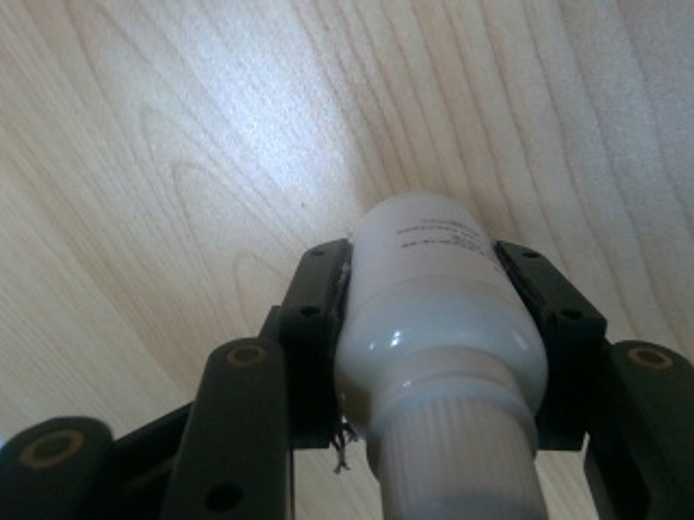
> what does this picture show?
a black gripper is holding a white capped bottle with a printed label over a light wood-grain surface.
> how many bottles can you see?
there is one bottle.
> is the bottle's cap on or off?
on
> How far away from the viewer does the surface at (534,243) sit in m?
0.125
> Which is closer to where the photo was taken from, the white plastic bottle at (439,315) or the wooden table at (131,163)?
white plastic bottle
